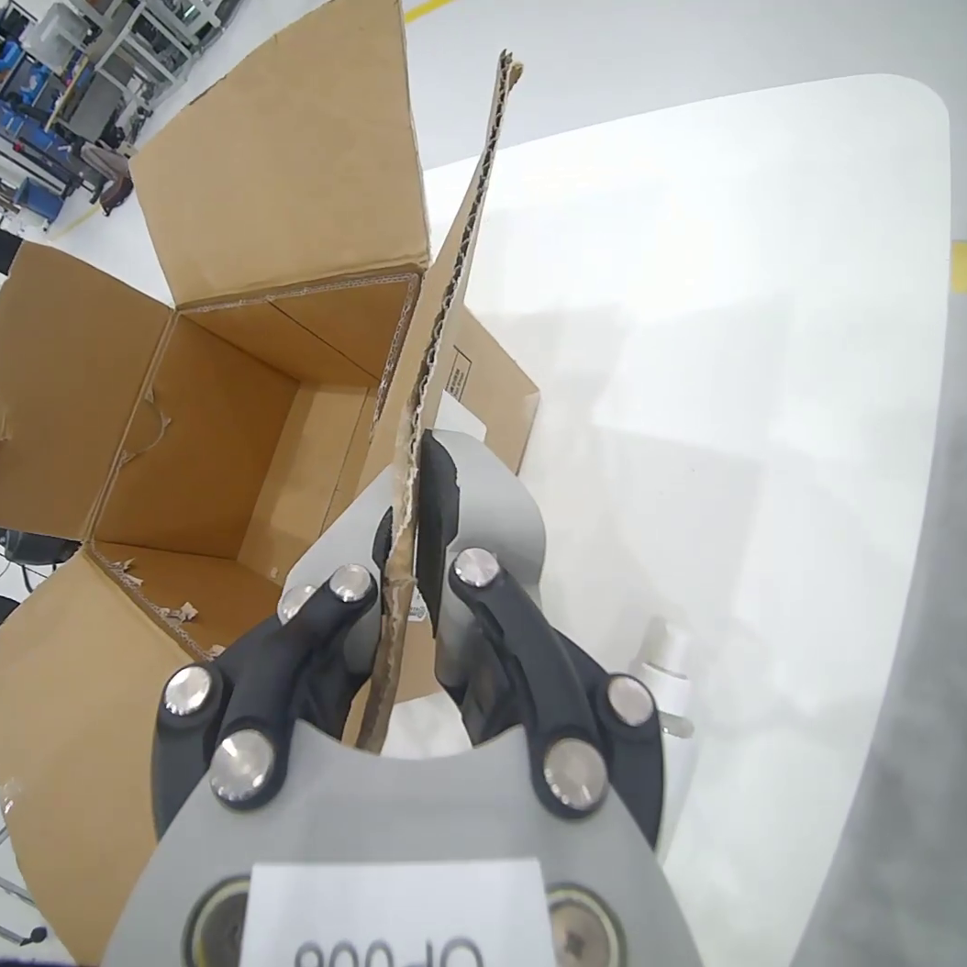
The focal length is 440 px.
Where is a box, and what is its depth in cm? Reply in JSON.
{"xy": [201, 439], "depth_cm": 43.6}
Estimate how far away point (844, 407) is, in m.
0.23
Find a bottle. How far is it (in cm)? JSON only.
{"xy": [661, 664], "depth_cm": 23.4}
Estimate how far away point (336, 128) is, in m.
0.21
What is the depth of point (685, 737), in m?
0.22
